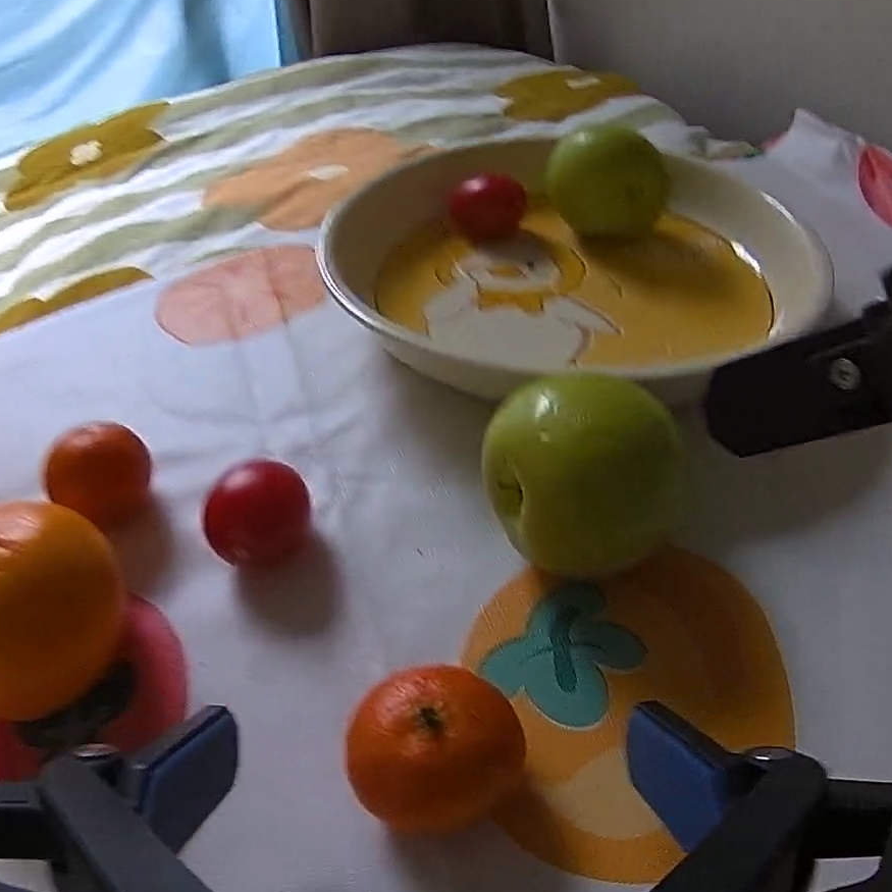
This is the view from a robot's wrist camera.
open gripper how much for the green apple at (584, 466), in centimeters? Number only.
5.3
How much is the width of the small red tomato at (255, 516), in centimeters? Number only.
3.1
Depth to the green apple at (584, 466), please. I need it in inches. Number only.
7.2
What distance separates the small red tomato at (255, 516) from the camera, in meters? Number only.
0.208
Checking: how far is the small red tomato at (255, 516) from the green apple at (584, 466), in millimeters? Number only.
91
